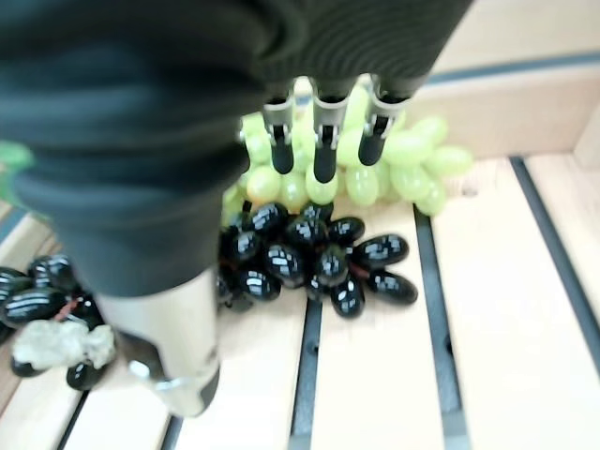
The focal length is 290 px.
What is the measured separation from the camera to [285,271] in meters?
0.177

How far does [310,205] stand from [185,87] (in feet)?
0.549

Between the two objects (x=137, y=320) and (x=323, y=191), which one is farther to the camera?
(x=323, y=191)

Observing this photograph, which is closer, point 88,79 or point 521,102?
point 88,79

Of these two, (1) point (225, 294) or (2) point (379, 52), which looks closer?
(2) point (379, 52)

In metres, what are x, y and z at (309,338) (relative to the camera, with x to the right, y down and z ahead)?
(0.015, 0.062, 0.183)

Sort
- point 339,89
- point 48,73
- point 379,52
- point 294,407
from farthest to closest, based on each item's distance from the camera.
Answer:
point 294,407 > point 339,89 > point 379,52 > point 48,73

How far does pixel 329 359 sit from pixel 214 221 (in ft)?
0.447

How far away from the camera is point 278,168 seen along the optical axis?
172mm

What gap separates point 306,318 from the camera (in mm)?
192

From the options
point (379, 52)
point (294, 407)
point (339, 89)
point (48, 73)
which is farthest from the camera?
point (294, 407)

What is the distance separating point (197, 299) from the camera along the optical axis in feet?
0.237

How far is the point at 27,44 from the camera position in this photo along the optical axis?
37 mm

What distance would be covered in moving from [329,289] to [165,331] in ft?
0.422

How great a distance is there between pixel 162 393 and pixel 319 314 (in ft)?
0.408

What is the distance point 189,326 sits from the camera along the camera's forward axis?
0.073m

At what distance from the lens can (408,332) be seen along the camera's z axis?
172mm

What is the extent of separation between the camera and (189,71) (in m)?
0.045

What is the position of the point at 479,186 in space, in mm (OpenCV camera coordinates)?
(146, -40, 224)

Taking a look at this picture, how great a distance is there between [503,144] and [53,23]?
11.01 inches

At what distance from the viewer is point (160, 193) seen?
5.4cm

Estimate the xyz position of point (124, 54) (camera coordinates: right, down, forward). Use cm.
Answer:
(-2.2, -2.5, 4.0)

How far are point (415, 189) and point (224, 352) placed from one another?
16.7 cm
